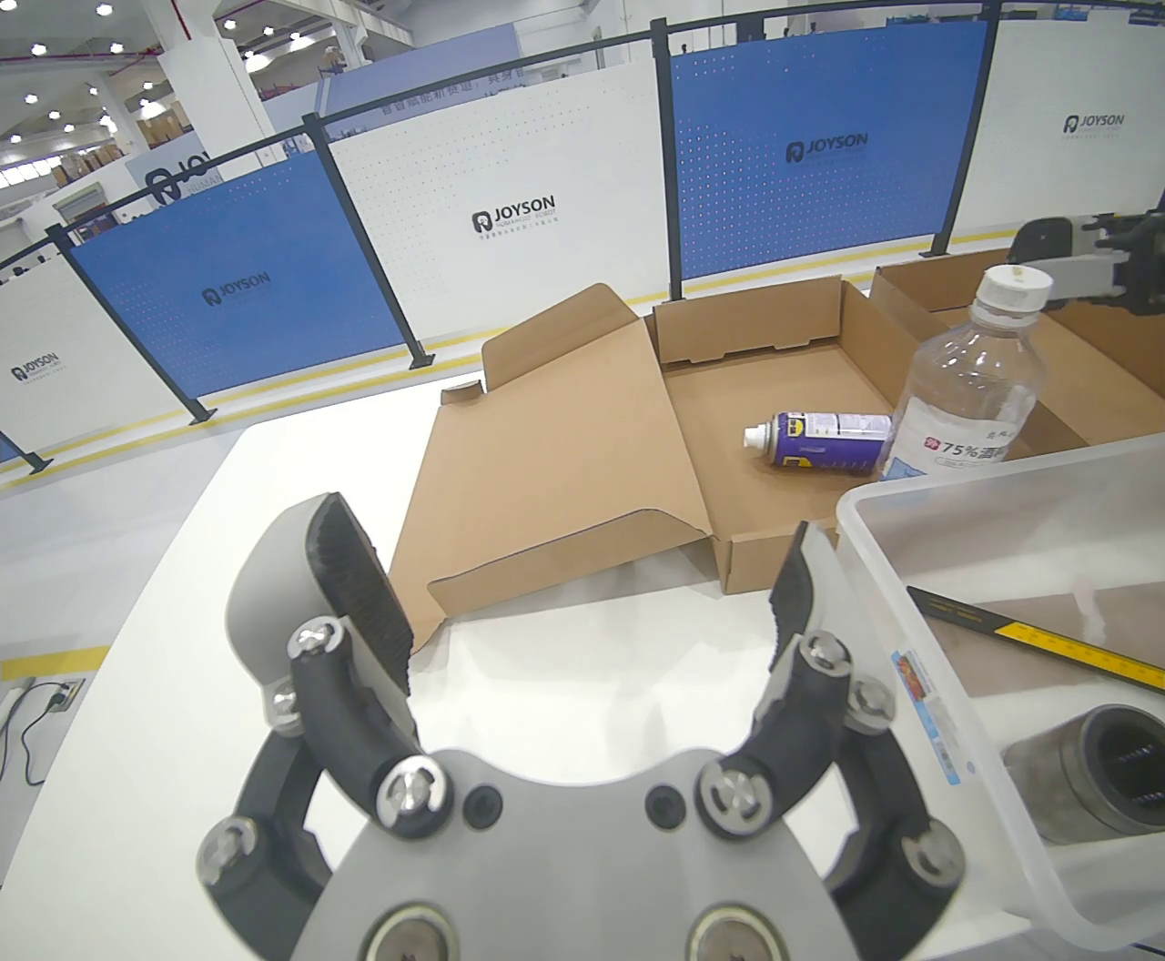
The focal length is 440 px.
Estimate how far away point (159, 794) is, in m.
0.287
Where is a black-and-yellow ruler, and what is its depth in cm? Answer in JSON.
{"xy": [1028, 636], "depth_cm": 24.3}
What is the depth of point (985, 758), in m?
0.151
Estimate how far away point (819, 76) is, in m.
1.684
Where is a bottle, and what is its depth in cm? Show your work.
Pixel: (970, 400)
Edge pixels: (913, 359), (1036, 402)
Apparent span = √((1036 - 913)² + (402 - 359)²) = 130 px
Physical span ≈ 6.5 cm
Distance from the camera = focal length × physical span / apparent span = 440 × 6.5 / 130 = 22.0 cm
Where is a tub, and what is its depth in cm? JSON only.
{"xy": [910, 510], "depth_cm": 23.4}
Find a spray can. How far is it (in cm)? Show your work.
Pixel: (820, 439)
Edge pixels: (815, 469), (817, 413)
Apparent span = √((817 - 815)² + (469 - 413)²) = 56 px
Physical span ≈ 4.5 cm
Distance from the camera = focal length × physical span / apparent span = 440 × 4.5 / 56 = 35.4 cm
